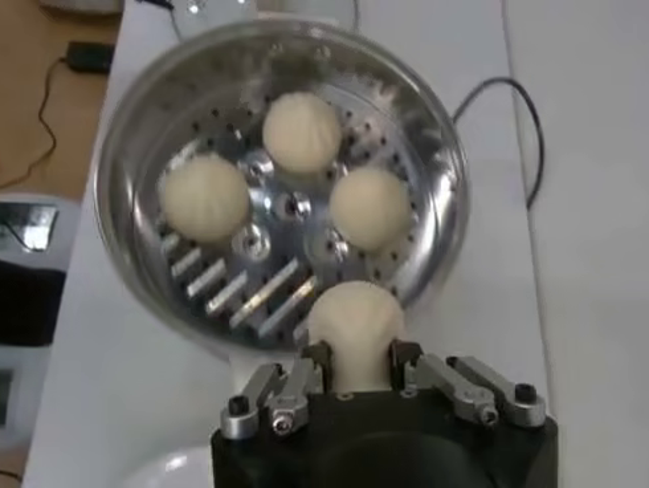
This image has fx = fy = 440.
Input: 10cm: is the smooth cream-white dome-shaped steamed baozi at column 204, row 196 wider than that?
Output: No
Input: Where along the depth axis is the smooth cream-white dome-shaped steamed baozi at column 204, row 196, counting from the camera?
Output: Roughly 36.3cm
